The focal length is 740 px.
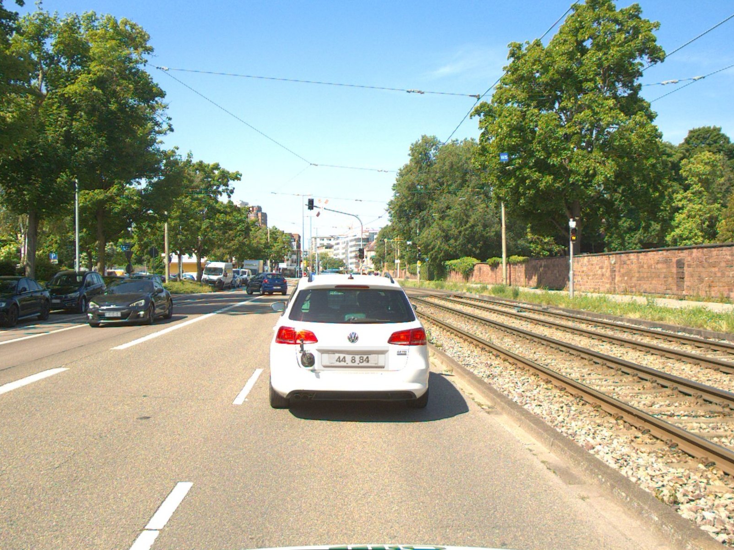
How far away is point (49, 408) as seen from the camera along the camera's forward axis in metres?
7.92

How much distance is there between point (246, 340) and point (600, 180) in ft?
94.6

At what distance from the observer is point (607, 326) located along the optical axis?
2072 centimetres

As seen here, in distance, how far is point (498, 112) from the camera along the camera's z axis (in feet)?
146

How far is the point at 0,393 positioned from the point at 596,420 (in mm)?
6827

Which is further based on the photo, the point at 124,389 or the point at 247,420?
the point at 124,389

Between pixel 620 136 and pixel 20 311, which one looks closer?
pixel 20 311

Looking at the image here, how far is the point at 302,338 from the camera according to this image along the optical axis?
286 inches

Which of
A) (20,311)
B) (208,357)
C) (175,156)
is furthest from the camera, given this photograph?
(175,156)

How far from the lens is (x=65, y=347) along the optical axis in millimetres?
14608

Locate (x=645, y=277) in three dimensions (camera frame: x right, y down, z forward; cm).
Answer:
(1283, 13, 3451)

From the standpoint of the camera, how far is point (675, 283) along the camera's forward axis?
3135cm

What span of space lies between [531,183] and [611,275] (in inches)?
286

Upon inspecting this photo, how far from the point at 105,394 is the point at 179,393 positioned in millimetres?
886

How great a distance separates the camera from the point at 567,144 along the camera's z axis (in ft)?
154

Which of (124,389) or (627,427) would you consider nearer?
(627,427)

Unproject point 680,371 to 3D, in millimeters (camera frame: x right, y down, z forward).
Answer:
(4883, 1430, 11684)

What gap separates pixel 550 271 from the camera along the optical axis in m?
49.1

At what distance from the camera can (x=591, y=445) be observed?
20.9 feet

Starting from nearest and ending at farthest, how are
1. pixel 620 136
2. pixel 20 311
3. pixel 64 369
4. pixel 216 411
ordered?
pixel 216 411, pixel 64 369, pixel 20 311, pixel 620 136

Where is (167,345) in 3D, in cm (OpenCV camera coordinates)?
(-404, 136, 1489)

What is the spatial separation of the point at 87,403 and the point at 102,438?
1832 mm

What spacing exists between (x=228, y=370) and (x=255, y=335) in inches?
244
